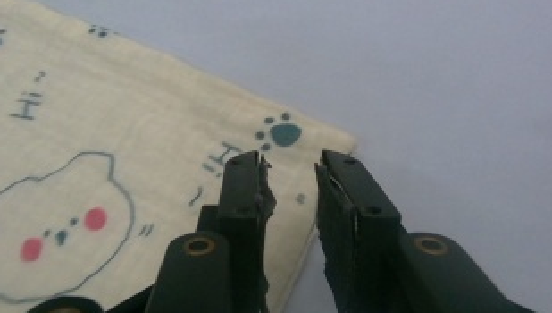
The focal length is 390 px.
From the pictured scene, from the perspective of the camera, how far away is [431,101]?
15.4 centimetres

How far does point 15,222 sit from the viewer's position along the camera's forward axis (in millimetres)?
136

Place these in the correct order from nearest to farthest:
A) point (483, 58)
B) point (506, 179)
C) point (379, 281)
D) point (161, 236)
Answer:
point (379, 281)
point (161, 236)
point (506, 179)
point (483, 58)

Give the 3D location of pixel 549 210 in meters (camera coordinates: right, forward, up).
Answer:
(0.090, 0.131, -0.018)

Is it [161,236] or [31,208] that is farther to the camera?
[31,208]

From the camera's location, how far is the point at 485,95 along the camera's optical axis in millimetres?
154

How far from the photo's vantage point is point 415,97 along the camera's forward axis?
0.155m

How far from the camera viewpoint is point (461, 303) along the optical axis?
0.057 metres

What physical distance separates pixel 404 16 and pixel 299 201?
0.108 meters

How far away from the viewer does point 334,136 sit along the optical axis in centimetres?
14.7

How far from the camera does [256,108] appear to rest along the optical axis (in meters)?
0.153

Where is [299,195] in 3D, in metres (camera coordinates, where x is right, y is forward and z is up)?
(0.007, 0.122, -0.012)

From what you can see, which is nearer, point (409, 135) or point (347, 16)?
point (409, 135)

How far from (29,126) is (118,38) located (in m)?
0.057

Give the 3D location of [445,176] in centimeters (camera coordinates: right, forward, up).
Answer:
(5.9, 13.8, -0.7)

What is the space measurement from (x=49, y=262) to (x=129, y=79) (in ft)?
0.278

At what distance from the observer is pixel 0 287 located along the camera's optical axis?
0.113m

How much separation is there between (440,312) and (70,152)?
143mm

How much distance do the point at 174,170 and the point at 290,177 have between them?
0.041 meters

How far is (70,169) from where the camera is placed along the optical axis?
0.479 feet

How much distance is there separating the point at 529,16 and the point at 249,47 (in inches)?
4.84

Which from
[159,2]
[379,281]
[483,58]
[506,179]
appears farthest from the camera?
[159,2]

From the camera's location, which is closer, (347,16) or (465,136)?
(465,136)
